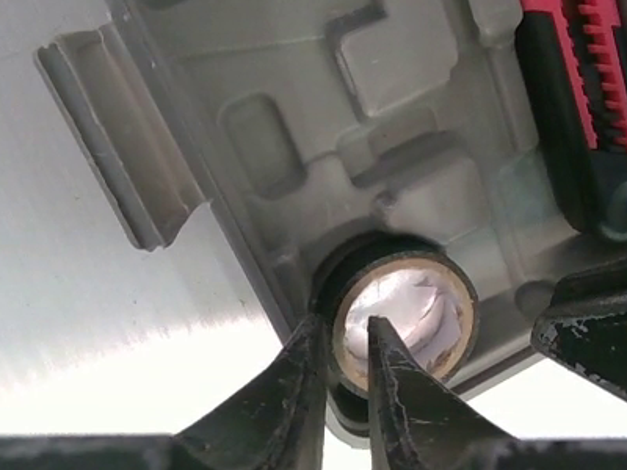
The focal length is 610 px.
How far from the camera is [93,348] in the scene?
0.164m

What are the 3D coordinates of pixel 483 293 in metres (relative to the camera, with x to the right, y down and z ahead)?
(0.050, 0.017, 0.178)

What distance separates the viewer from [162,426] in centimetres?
17.4

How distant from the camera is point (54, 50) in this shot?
0.350 feet

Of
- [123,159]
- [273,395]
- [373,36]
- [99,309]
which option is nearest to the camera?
[273,395]

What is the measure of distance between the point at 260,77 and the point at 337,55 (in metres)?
0.019

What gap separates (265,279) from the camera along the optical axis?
0.146m

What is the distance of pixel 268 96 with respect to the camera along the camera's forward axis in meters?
0.147

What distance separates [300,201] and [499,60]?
0.063 metres

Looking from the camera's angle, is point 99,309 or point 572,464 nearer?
point 572,464

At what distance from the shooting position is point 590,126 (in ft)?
0.509

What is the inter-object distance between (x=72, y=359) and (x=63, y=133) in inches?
2.32

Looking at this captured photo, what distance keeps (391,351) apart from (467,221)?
5.8cm

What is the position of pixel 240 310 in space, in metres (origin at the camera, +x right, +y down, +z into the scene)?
(-0.020, 0.021, 0.170)

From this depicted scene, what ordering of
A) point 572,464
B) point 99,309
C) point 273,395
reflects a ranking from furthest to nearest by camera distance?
point 99,309
point 273,395
point 572,464

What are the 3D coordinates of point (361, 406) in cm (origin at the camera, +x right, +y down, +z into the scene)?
(1.3, 4.7, 16.4)

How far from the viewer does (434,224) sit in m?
0.159

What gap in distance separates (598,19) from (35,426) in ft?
0.594

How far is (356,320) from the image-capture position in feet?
0.524

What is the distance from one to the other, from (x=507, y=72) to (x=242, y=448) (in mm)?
124

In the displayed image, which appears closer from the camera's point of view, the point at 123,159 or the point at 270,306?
the point at 123,159

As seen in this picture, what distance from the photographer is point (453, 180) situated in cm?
15.7

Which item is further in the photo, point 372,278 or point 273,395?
point 372,278
